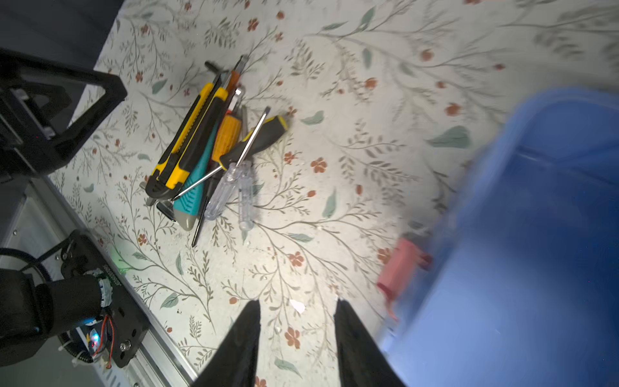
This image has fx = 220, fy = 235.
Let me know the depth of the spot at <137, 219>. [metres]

0.319m from the camera.

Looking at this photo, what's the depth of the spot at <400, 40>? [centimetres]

It's roughly 21.6cm from the lens.

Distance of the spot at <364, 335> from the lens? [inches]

That's 2.8in.

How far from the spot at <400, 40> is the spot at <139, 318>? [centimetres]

About 44.1cm apart.

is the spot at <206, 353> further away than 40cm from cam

No.

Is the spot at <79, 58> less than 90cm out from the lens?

Yes.

